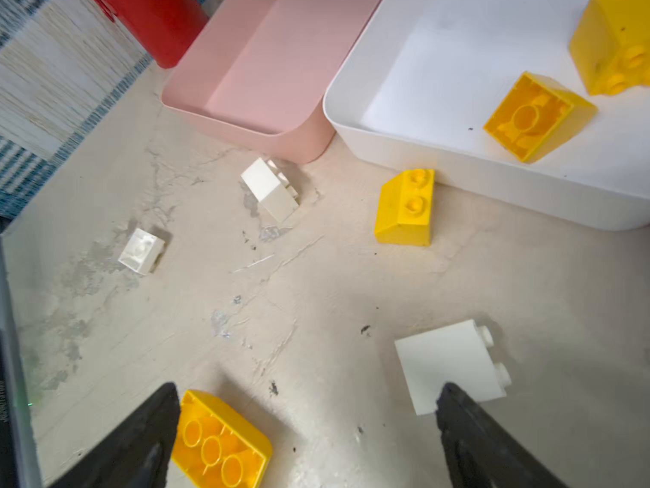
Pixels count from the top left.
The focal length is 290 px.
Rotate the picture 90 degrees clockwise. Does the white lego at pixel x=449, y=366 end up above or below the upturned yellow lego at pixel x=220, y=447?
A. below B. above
A

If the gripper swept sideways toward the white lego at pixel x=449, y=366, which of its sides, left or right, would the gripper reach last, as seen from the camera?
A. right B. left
A

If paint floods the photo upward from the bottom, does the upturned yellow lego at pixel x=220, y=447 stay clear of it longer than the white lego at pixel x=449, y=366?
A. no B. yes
A

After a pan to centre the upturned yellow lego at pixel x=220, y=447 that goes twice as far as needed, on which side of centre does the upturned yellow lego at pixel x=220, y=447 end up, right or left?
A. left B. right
B

